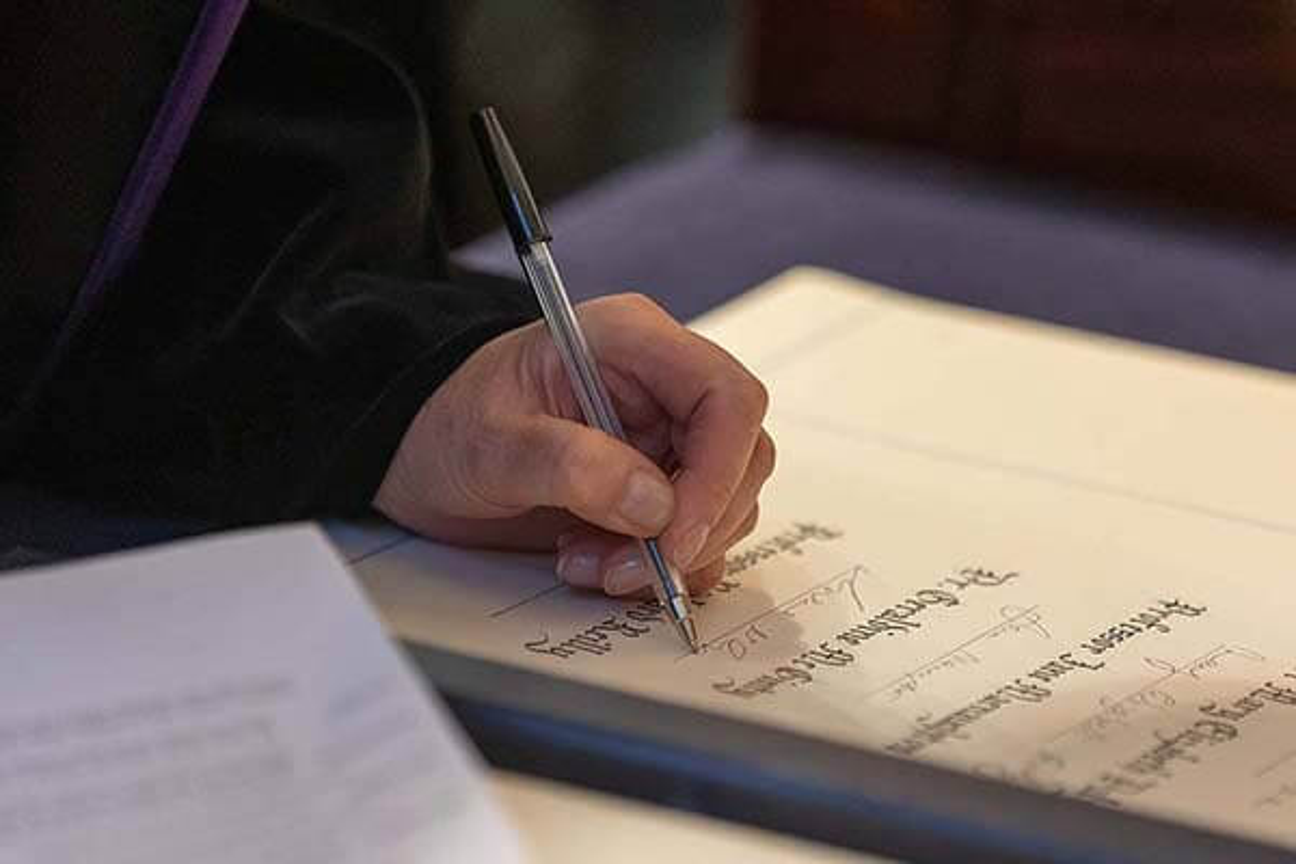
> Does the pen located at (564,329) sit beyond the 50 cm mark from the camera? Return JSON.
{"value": true}
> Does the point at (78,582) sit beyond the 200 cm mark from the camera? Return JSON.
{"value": false}
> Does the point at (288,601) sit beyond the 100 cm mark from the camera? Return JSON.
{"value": false}
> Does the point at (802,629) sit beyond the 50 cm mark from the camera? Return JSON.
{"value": true}
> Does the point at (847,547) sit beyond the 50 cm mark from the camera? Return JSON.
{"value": true}
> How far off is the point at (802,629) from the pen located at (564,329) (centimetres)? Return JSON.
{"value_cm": 9}
